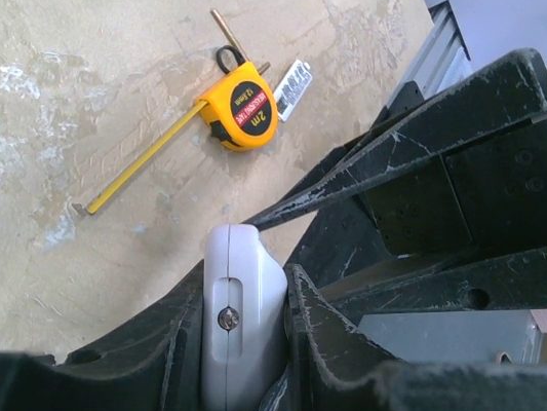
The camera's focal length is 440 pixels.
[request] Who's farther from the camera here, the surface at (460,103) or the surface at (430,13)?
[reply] surface at (430,13)
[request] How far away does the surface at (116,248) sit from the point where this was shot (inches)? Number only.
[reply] 10.3
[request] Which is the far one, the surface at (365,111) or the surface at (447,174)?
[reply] surface at (365,111)
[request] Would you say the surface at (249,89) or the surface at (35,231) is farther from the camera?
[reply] surface at (249,89)
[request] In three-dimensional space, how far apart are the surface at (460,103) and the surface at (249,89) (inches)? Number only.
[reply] 7.8
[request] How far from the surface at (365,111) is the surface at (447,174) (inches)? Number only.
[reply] 12.1
